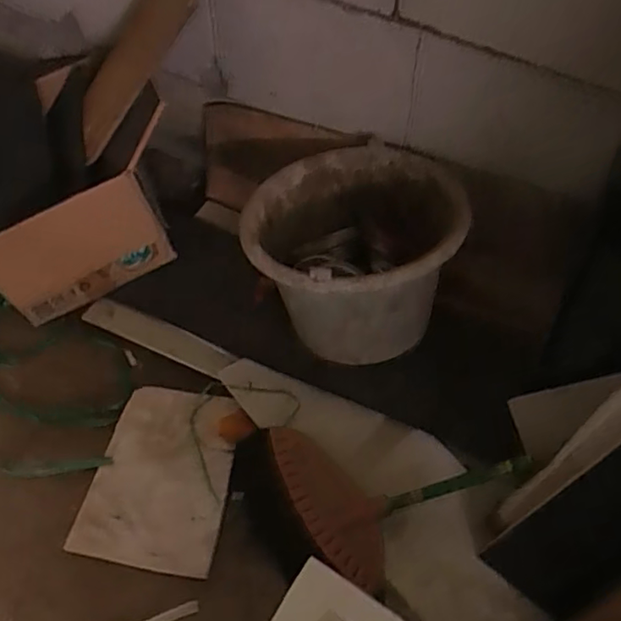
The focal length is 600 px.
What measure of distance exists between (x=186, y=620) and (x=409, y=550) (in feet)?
0.90

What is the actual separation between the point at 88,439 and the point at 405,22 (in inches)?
26.47

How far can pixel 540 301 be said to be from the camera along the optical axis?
2.874 feet

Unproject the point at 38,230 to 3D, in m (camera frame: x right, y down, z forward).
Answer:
(-0.366, -0.108, 0.804)

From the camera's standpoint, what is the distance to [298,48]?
79.6cm

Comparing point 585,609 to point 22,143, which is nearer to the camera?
point 585,609

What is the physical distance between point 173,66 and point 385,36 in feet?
1.09

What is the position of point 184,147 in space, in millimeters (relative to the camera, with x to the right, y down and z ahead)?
(-226, -293, 1075)

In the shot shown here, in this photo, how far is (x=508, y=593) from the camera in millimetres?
705

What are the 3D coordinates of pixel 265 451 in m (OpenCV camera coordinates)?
(-0.060, 0.187, 0.795)

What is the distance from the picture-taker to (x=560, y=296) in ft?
2.81

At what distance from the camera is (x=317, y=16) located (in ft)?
2.42

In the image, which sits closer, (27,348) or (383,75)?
(383,75)

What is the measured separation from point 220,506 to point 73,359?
0.31m

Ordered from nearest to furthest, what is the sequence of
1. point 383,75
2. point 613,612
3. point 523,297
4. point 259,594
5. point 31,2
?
point 613,612, point 259,594, point 383,75, point 523,297, point 31,2

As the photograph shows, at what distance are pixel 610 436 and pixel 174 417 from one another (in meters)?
0.55

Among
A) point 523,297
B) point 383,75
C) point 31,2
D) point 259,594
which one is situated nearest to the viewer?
point 259,594

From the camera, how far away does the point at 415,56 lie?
74.0cm

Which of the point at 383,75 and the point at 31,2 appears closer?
the point at 383,75

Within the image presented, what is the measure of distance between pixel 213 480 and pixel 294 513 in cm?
12.2

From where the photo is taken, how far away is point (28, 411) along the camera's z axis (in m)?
0.84

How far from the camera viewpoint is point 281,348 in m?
0.93

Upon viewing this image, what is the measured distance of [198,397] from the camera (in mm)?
840
